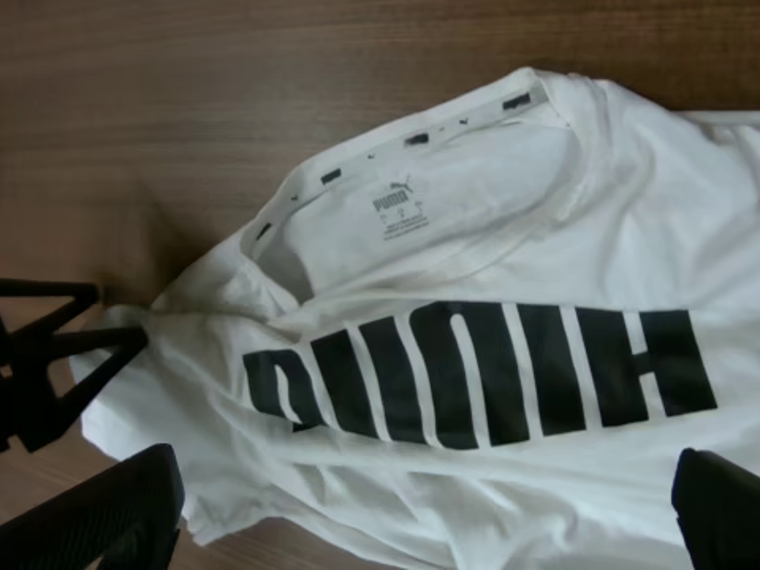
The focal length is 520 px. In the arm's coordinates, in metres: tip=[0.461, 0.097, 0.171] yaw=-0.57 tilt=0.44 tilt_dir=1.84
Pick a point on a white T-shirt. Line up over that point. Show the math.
White T-shirt: pixel (572, 282)
Where the gripper would land: (556, 308)
Offset right in the picture ≈ 0.007 m
Offset up in the picture ≈ 0.014 m
Picture right, in the arm's axes = (cos(yaw), sin(yaw)) = (cos(-0.57), sin(-0.57)) = (0.842, -0.540)
Picture up, in the arm's axes = (-sin(yaw), cos(yaw)) = (0.540, 0.842)
Move = offset right × picture right + offset up × picture up = 0.007 × (0.842, -0.540) + 0.014 × (0.540, 0.842) = (0.013, 0.008) m
New position = tip + move = (0.461, 0.097) + (0.013, 0.008) = (0.474, 0.105) m
Length of the move = √(0.013² + 0.008²) = 0.015 m
Lined up to begin with (within 0.02 m)? 0.015 < 0.02, so yes
